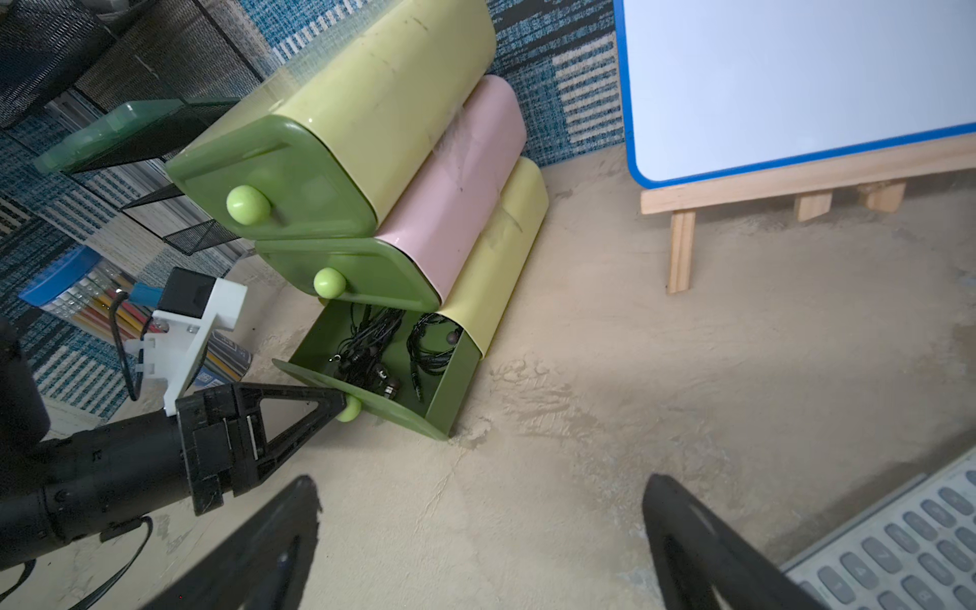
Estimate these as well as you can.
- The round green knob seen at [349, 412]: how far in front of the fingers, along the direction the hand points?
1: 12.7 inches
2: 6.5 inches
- 2
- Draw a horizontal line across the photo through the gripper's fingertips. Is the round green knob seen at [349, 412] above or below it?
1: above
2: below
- 1
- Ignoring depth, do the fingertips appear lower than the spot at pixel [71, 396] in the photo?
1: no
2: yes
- 2
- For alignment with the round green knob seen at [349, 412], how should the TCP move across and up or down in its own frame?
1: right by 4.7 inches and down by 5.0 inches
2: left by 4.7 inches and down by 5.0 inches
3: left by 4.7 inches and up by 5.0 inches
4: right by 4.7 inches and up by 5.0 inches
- 2
